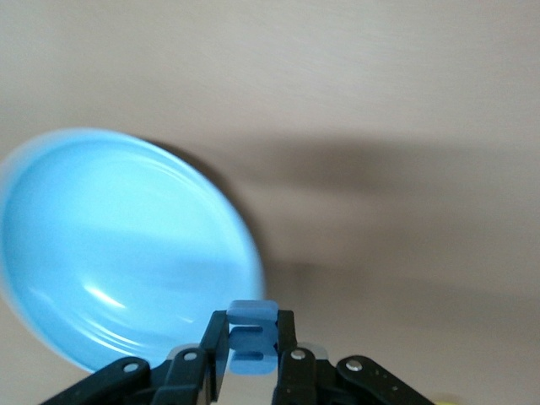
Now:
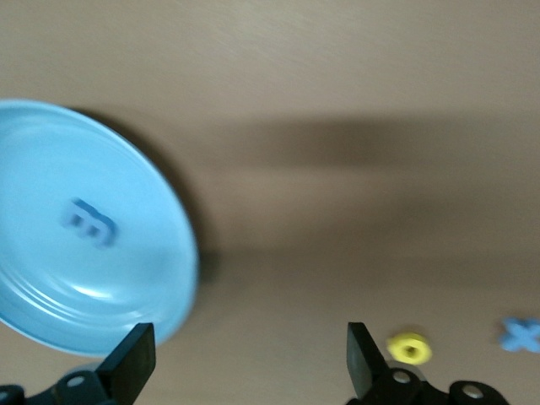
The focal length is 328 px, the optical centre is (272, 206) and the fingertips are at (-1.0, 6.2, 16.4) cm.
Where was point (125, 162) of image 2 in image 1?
[177, 184]
